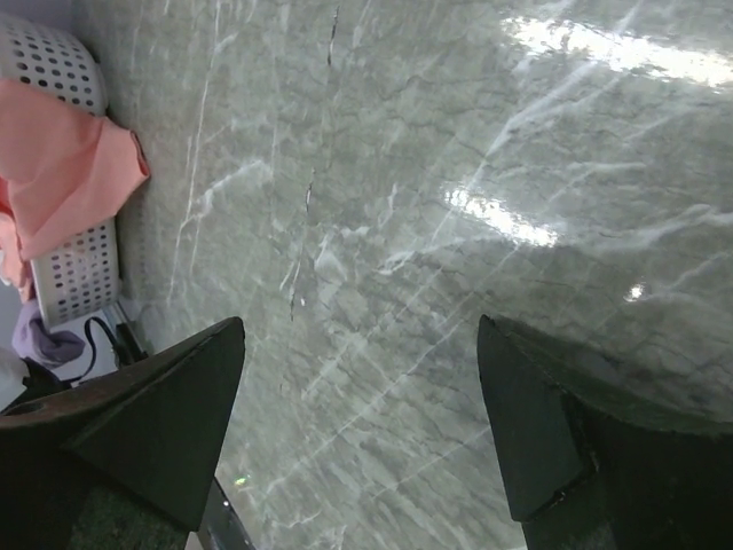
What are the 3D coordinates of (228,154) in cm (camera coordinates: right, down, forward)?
(-8.8, -7.1, 26.9)

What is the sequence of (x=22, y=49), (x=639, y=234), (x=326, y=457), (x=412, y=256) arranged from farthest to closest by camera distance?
(x=22, y=49) → (x=326, y=457) → (x=412, y=256) → (x=639, y=234)

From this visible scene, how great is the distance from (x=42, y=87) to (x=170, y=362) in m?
0.429

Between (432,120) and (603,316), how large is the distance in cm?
8.2

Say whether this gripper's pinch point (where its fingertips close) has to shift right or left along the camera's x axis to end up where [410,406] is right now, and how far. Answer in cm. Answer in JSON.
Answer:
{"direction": "right", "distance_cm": 2.0}

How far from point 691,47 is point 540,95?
0.035 meters

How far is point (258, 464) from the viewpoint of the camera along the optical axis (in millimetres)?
327

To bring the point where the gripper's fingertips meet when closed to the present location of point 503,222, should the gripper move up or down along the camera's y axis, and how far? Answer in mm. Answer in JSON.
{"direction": "up", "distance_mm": 34}

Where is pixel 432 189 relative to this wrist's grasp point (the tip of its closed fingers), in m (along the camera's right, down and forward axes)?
(0.025, -0.047, 0.008)

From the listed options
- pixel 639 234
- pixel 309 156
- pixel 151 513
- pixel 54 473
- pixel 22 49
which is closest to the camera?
pixel 54 473

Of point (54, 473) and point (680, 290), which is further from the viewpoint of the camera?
point (680, 290)

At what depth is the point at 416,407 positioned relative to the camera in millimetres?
184

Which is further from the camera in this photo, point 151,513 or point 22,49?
point 22,49

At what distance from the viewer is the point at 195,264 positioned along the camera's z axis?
34.7cm

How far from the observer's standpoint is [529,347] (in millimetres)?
113

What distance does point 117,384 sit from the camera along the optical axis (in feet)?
0.290

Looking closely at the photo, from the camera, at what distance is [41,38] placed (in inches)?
16.38

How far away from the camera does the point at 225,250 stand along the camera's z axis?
11.81 inches

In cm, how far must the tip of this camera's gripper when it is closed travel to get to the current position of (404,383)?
5.0

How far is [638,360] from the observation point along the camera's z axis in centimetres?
11.6

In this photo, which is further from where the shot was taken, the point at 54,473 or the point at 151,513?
the point at 151,513

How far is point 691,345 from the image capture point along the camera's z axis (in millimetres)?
106

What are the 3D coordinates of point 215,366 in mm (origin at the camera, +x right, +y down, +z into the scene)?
(-44, 26, 124)

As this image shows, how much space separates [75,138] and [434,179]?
1.304ft

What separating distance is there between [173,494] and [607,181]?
0.128 metres

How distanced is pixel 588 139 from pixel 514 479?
0.290ft

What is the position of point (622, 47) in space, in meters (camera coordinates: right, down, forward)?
(0.059, -0.053, 0.106)
